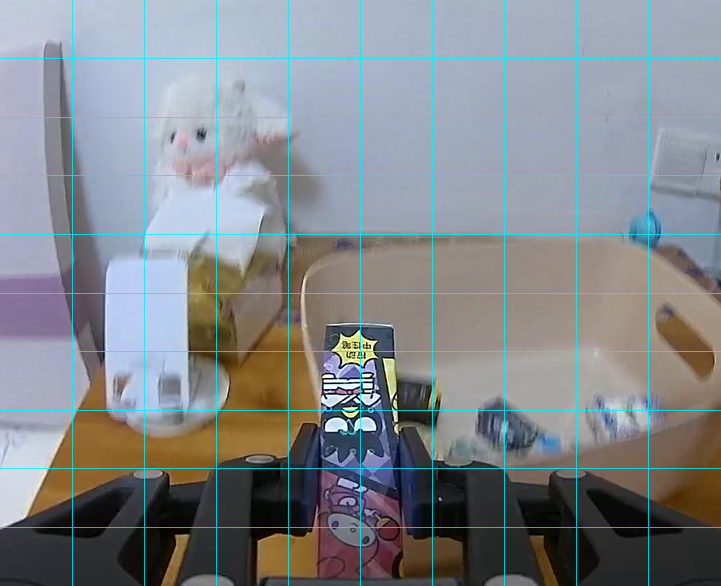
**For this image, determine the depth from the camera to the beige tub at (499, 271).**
Approximately 398 millimetres.

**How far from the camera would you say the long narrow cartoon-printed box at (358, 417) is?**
Approximately 138 millimetres.

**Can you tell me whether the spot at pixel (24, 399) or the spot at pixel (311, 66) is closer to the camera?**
The spot at pixel (311, 66).

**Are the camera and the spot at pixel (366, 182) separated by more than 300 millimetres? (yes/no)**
Yes.

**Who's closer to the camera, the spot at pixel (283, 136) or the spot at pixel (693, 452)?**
The spot at pixel (693, 452).

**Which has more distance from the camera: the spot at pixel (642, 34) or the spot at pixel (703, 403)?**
The spot at pixel (642, 34).

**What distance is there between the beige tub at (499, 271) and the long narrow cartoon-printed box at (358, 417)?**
Approximately 286 millimetres.

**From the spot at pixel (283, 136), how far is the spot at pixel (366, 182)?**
Approximately 146 millimetres.

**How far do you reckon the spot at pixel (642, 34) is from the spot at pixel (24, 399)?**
Approximately 985 millimetres.

